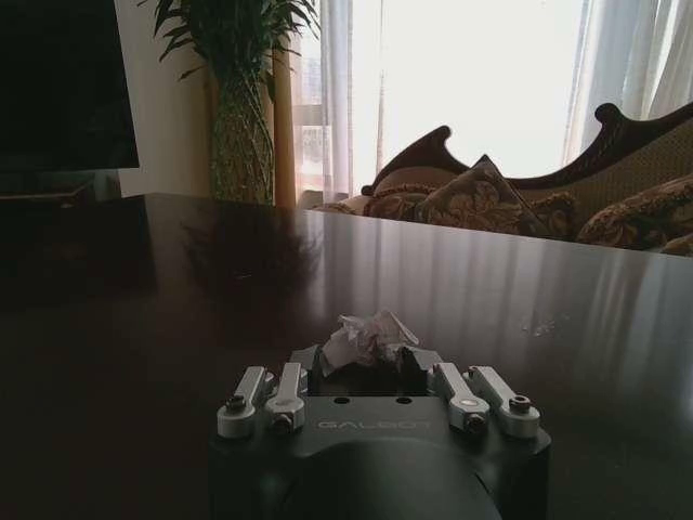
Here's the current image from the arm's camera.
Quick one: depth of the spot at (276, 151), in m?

2.600 m

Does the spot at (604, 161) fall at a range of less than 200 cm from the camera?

yes

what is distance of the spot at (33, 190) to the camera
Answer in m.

1.997 m

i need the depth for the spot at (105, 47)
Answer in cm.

191.6 cm

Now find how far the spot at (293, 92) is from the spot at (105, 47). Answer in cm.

102.7 cm

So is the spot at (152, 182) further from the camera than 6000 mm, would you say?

no

